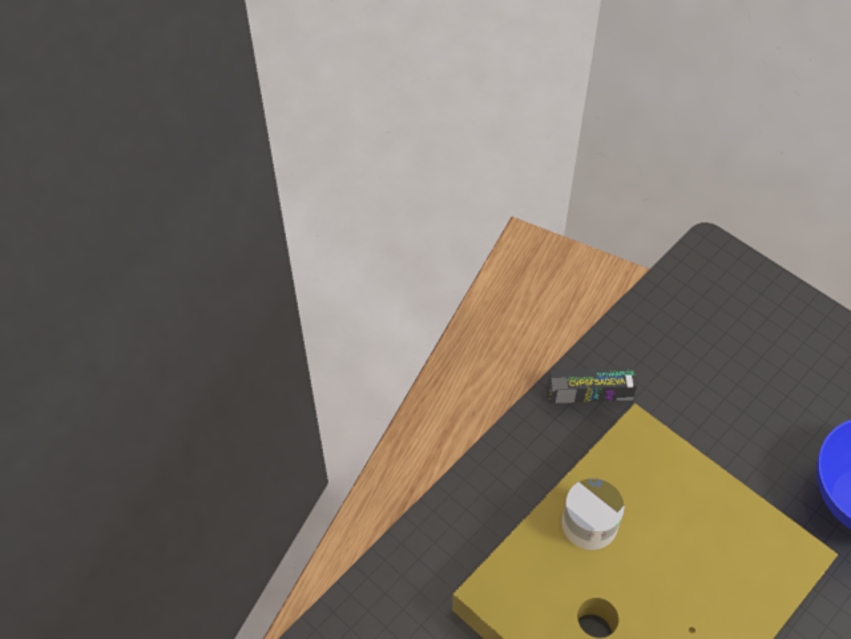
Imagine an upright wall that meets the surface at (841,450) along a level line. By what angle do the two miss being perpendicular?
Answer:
60 degrees
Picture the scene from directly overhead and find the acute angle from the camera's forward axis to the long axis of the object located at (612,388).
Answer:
88 degrees
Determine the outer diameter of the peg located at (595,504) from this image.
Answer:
4.1 cm
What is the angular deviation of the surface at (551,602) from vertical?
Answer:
90 degrees
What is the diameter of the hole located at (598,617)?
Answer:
2.9 cm
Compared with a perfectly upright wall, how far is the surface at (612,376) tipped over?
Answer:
90 degrees
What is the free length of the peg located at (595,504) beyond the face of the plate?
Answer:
3.4 cm
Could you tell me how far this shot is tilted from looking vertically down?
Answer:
34 degrees
